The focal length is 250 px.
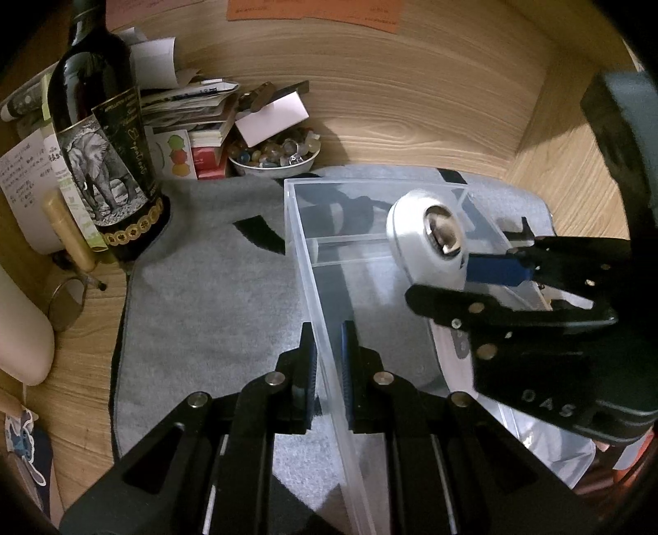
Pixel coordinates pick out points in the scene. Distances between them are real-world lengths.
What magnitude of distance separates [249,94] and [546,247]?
30.4 centimetres

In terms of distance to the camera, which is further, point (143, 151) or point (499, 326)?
point (143, 151)

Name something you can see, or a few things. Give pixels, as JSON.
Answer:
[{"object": "clear plastic box", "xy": [312, 267]}, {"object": "dark wine bottle", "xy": [103, 136]}]

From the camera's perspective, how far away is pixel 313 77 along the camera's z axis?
0.25 metres

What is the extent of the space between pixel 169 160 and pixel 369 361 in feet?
0.79

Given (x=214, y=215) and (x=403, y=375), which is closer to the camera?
(x=403, y=375)

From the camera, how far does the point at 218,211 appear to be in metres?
0.23

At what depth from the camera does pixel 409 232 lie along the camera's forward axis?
0.12 metres

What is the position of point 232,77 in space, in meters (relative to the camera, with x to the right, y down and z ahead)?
(-0.117, -0.230, 0.229)

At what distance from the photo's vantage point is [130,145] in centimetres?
11.8

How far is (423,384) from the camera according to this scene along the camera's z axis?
0.528 ft

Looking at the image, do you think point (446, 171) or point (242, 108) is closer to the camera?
point (242, 108)

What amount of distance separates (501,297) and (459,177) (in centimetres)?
25.7

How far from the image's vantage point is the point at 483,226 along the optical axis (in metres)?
0.18

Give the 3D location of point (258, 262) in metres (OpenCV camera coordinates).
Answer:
(-0.059, -0.003, 0.207)

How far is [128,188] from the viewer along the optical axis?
5.21 inches

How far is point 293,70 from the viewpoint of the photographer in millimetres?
241

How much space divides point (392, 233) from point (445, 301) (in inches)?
1.82
